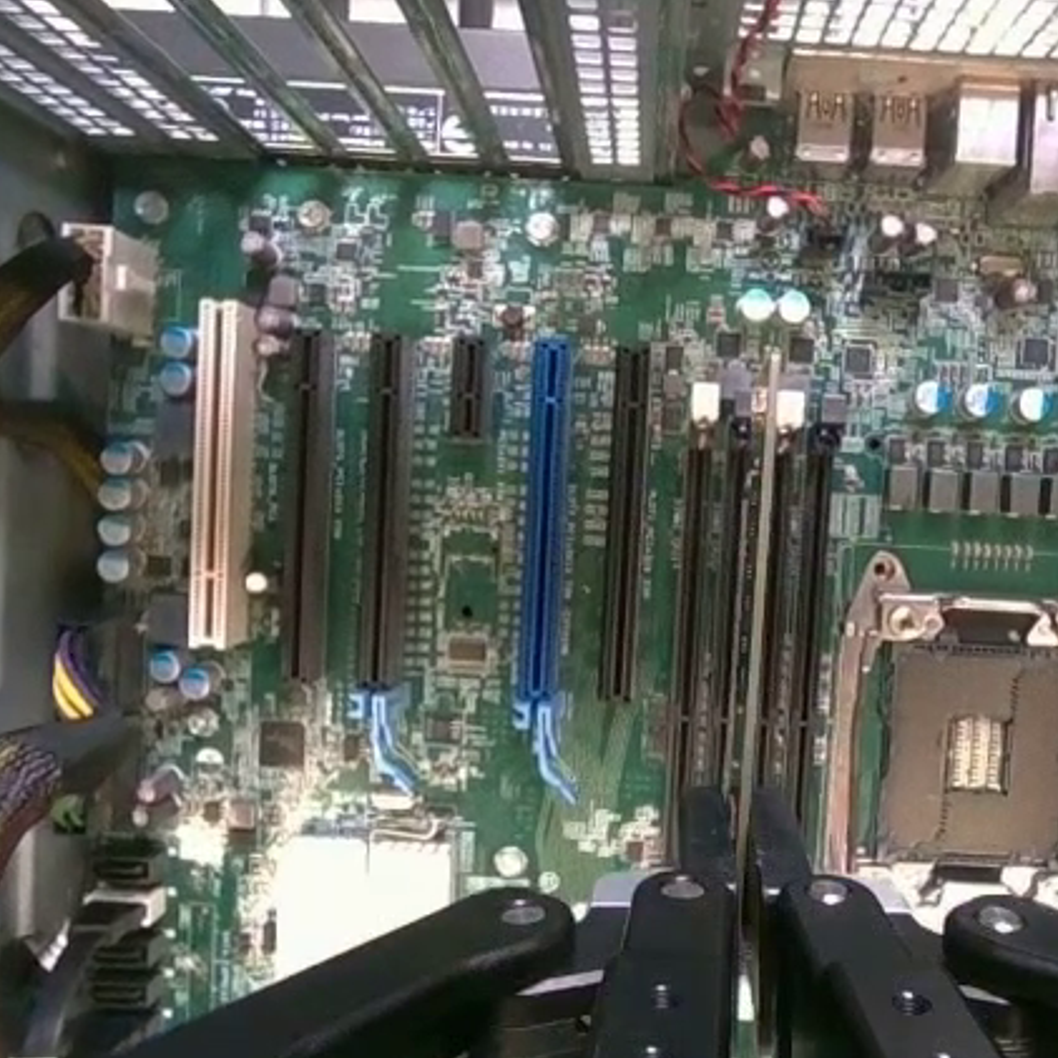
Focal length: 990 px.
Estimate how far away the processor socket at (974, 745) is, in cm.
26.1
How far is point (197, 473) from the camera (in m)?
0.24
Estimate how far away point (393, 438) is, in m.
0.24
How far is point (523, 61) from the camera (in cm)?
19.0
